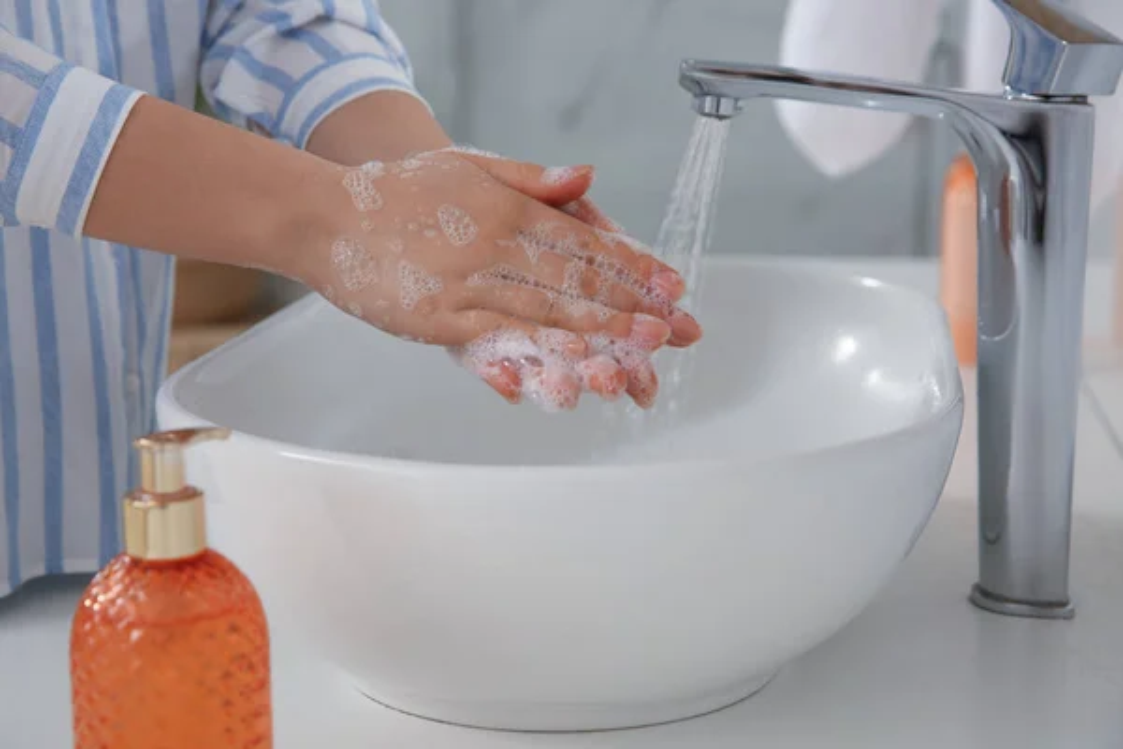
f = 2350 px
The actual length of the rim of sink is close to 40.1cm.
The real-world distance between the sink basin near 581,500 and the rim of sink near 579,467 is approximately 3.6cm.
